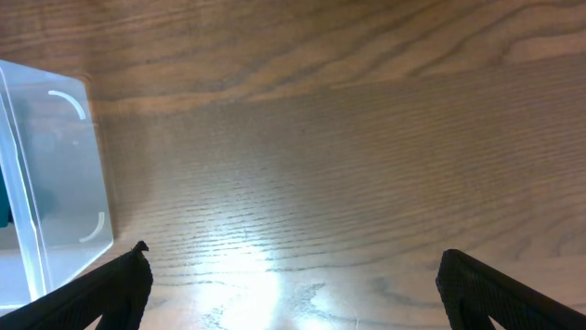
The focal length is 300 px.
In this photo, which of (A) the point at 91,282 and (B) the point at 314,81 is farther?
(B) the point at 314,81

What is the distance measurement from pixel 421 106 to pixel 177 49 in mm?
219

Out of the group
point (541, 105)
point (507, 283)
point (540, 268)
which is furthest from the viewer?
point (540, 268)

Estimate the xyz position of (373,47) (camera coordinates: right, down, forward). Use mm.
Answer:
(69, -99, 255)

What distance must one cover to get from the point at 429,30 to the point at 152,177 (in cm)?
27.9

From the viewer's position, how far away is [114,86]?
273 millimetres

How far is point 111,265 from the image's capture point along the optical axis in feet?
0.26

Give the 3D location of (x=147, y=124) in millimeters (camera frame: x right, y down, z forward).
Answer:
(-135, -38, 277)

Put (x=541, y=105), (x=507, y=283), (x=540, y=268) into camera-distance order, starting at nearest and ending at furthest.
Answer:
(x=507, y=283)
(x=541, y=105)
(x=540, y=268)

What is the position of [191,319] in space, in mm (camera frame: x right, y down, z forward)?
(-104, 158, 308)

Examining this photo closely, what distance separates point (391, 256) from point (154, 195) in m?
0.23

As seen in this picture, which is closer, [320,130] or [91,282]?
[91,282]

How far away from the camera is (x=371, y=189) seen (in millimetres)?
275

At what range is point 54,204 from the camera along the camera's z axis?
0.953ft

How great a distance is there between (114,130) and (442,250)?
12.86 inches

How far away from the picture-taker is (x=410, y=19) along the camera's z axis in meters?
0.25

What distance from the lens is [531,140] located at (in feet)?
0.85

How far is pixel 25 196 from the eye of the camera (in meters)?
0.19

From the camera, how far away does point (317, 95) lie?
264 mm

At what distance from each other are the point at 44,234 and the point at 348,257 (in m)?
0.30

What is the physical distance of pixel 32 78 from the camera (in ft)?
0.89

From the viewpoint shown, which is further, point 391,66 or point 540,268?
point 540,268

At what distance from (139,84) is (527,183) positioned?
36.0cm
